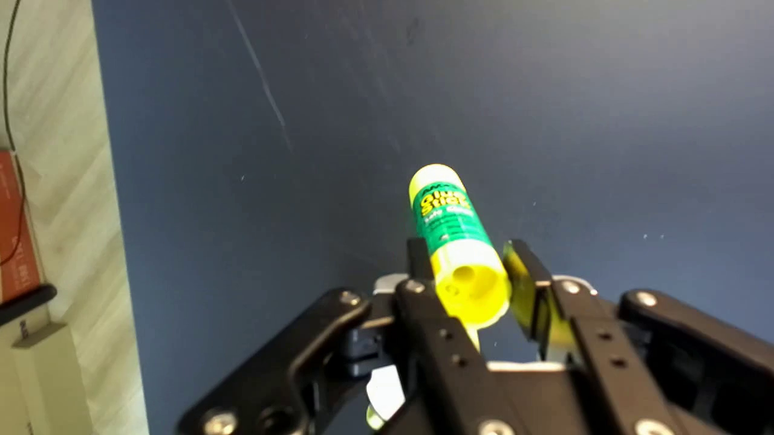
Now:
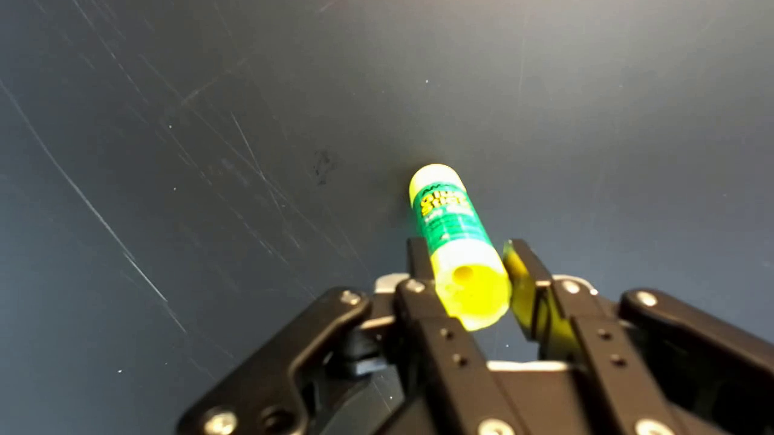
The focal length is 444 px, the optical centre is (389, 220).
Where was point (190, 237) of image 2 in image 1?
[310, 82]
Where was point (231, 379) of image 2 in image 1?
on the gripper
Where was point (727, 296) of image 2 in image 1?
[734, 187]
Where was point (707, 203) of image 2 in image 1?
[723, 99]
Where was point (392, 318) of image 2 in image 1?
on the gripper
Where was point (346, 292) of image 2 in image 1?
on the gripper
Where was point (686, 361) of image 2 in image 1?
on the gripper
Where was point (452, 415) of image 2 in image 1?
on the gripper
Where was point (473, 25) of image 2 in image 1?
out of view
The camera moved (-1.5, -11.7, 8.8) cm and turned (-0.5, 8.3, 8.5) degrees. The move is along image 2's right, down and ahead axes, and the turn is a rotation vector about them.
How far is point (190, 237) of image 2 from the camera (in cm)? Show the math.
In image 1: (310, 82)
Lens distortion: small
Without the rotation = (310, 82) rotated by (0.5, -8.3, -8.5) degrees = (220, 91)
Shift in y = 91 - 237 = -146 px
Pixels from centre = 91 - 220 = -129 px
Depth = (focal length · move down - pixels from centre · move ahead) / shift = (444 · (-11.7) - (-129) · 8.8) / (-146) = (-5194.8 - (-1135.2)) / (-146) = -4059.6 / (-146) = 27.8 cm
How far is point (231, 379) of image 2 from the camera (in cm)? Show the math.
In image 1: it moves with the camera, so can't triangulate
Estimated depth ≈ 9.0 cm
